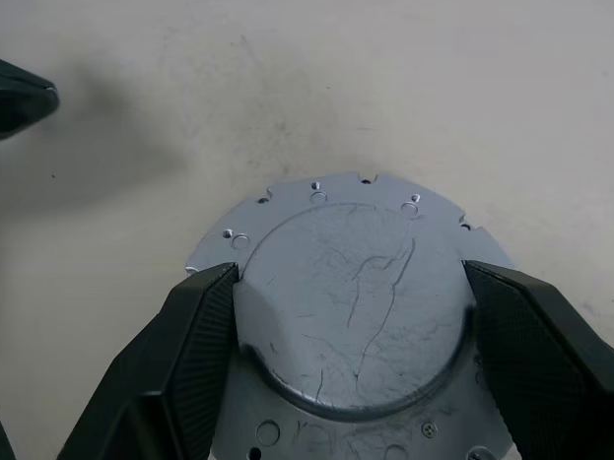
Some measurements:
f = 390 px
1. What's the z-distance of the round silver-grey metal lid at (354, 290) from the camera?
~92 mm
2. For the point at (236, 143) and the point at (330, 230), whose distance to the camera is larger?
the point at (236, 143)
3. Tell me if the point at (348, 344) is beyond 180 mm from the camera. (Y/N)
N
